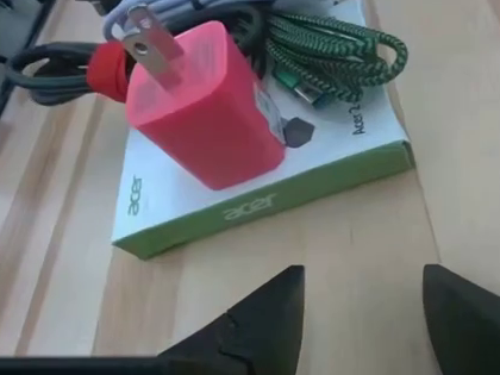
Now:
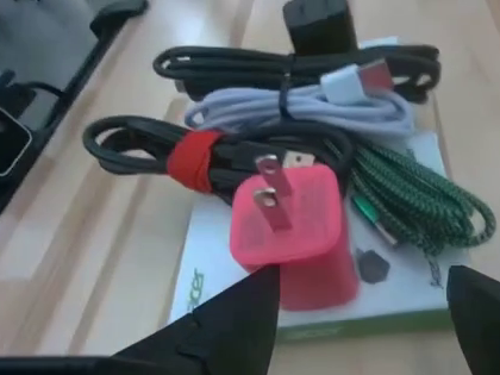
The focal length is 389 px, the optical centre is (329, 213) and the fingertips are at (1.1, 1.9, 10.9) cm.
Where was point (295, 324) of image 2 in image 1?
[226, 201]
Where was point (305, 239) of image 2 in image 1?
[194, 87]
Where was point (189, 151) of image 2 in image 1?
[104, 58]
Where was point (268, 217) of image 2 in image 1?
[156, 77]
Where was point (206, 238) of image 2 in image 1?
[144, 149]
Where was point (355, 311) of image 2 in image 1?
[281, 174]
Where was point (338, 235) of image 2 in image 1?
[227, 74]
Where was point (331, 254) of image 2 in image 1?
[222, 95]
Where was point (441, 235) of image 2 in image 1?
[354, 77]
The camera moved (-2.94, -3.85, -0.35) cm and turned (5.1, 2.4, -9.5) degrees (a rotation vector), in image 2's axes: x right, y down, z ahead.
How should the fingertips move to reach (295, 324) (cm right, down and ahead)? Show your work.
In image 1: (226, 201)
Lens distortion: small
With the camera's turn undone = (226, 201) rotated by (-5.1, -2.4, 9.5) degrees = (209, 217)
Disparity in y = 217 − 324 = -107 px
Pixels from centre = 217 − 213 = 4 px
Depth = (focal length × move down − pixels from centre × move ahead) ÷ disparity = (389 × (-3.85) − 4 × (-0.35)) ÷ (-107) = (-1497.65 − (-1.4)) ÷ (-107) = -1496.25 ÷ (-107) = 14.0 cm
Right of the camera = (x − centre x) × depth ÷ focal length = (295 − 329) × 14.0 ÷ 389 = -1.2 cm
Down from the camera = (y − centre y) × depth ÷ focal length = (324 − 213) × 14.0 ÷ 389 = 4.0 cm
From the fingertips = (right, down, depth) − fingertips = (-1.2, 4.0, 14.0) − (1.1, 1.9, 10.9) = (-2.3, 2.1, 3.1) cm
If I closed now, would that point be between the fingertips? no
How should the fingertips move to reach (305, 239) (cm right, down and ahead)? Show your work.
In image 1: (194, 87)
Lens distortion: small
With the camera's turn undone = (194, 87) rotated by (-5.1, -2.4, 9.5) degrees = (199, 101)
Disparity in y = 101 − 239 = -138 px
Pixels from centre = 101 − 213 = -112 px
Depth = (focal length × move down − pixels from centre × move ahead) ÷ disparity = (389 × (-3.85) − (-112) × (-0.35)) ÷ (-138) = (-1497.65 − 39.2) ÷ (-138) = -1536.85 ÷ (-138) = 11.1 cm
Right of the camera = (x − centre x) × depth ÷ focal length = (305 − 329) × 11.1 ÷ 389 = -0.7 cm
Down from the camera = (y − centre y) × depth ÷ focal length = (239 − 213) × 11.1 ÷ 389 = 0.7 cm
From the fingertips = (right, down, depth) − fingertips = (-0.7, 0.7, 11.1) − (1.1, 1.9, 10.9) = (-1.8, -1.2, 0.2) cm
If I closed now, would that point be between the fingertips? maybe
